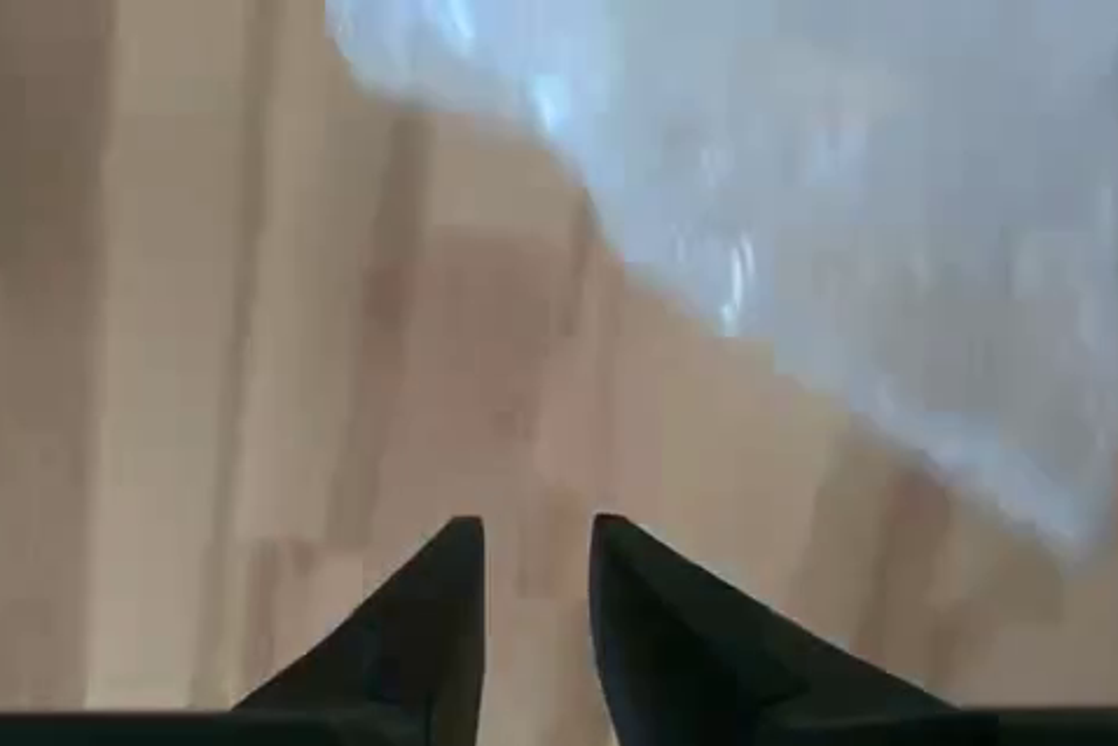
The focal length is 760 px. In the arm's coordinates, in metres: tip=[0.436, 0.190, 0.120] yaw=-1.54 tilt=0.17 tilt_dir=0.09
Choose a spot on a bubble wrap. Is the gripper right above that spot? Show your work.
Bubble wrap: pixel (861, 162)
Spot straight below the gripper: (515, 413)
Error right in the image ≈ 0.096 m
Error up in the image ≈ 0.071 m
Image right, in the arm's axes = (cos(yaw), sin(yaw)) = (cos(-1.54), sin(-1.54)) = (0.031, -1.000)
Image up, in the arm's axes = (-sin(yaw), cos(yaw)) = (1.000, 0.031)
Move = error right × image right + error up × image up = 0.096 × (0.031, -1.000) + 0.071 × (1.000, 0.031) = (0.074, -0.094) m
Target = tip + move = (0.436, 0.190) + (0.074, -0.094) = (0.510, 0.096) m
Length of the move = √(0.074² + (-0.094)²) = 0.120 m
Lined up (within 0.02 m)? 0.120 ≥ 0.02, so no
